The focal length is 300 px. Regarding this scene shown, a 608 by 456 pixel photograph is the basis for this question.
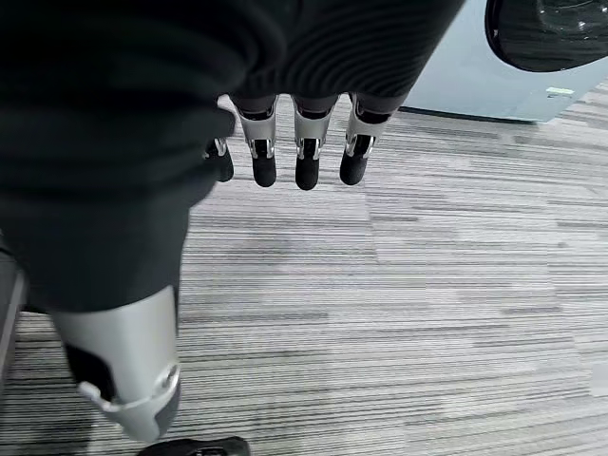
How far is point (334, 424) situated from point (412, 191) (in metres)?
0.544

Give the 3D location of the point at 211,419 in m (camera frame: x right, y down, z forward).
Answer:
(-0.130, 0.298, 0.503)

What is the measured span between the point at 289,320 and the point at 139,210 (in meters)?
0.546

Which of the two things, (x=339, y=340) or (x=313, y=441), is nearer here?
(x=313, y=441)

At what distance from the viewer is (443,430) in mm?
544

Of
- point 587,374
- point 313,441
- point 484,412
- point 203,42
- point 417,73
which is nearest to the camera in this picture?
point 203,42

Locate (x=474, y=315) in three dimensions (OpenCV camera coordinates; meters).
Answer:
(0.395, 0.158, 0.639)

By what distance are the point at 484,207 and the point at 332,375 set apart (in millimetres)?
569

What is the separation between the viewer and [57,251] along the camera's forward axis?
0.053 m

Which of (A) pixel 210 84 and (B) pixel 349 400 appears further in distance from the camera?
(B) pixel 349 400

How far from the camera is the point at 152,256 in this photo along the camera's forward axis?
0.218 feet

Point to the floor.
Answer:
(427, 314)

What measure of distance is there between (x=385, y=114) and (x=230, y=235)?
548 mm

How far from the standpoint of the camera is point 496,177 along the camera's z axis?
2.626 feet

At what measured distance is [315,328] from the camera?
58.1 cm

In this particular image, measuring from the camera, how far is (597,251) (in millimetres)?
756

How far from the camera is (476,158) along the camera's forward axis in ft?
2.680

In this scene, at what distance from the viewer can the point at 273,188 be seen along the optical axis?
27.10 inches
